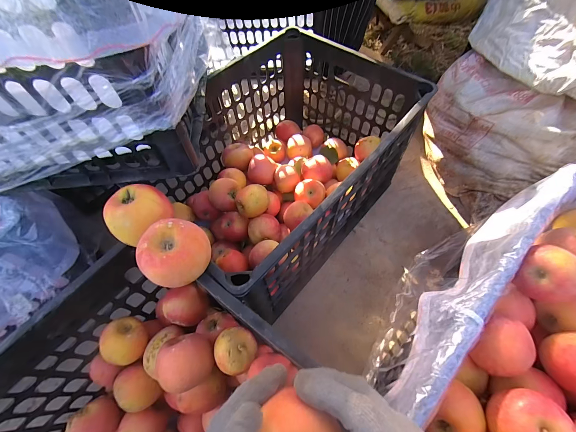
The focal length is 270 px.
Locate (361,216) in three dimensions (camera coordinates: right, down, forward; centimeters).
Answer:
(17.6, 0.1, 64.9)

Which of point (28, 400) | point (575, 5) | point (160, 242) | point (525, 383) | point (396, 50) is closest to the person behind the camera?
point (160, 242)

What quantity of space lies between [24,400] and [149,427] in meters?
0.151

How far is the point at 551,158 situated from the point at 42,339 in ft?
2.675

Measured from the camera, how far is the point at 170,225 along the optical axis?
0.270 meters

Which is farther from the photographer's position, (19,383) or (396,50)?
(396,50)

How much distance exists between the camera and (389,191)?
68.8cm

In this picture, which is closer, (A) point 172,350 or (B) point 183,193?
(A) point 172,350

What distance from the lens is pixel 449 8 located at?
0.759 m

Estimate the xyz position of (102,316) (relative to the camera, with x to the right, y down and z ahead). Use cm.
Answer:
(-24.8, 13.4, 36.2)

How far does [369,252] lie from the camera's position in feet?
2.022

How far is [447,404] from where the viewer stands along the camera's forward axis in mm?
275

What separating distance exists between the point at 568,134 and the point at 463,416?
0.478 metres

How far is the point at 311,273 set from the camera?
0.573 m

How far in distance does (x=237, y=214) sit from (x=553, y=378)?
1.607 feet

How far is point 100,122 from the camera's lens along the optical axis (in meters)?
0.305

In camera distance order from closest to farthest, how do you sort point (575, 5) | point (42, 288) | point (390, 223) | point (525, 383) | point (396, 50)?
point (525, 383), point (42, 288), point (575, 5), point (390, 223), point (396, 50)

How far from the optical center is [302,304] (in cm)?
56.0

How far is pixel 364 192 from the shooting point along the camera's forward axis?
0.551 meters

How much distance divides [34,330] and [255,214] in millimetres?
327

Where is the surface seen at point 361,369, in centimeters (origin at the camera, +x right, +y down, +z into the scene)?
(13.6, 28.2, 49.9)

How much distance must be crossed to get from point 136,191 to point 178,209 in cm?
26.4
